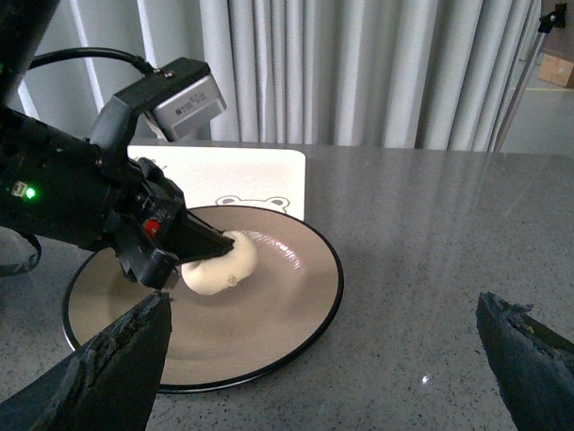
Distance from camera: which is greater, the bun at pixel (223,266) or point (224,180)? point (224,180)
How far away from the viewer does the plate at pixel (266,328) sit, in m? 0.290 meters
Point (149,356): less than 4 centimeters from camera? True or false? false
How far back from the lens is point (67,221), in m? 0.204 meters
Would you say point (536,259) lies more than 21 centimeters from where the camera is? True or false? true
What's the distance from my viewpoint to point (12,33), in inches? 6.5 inches
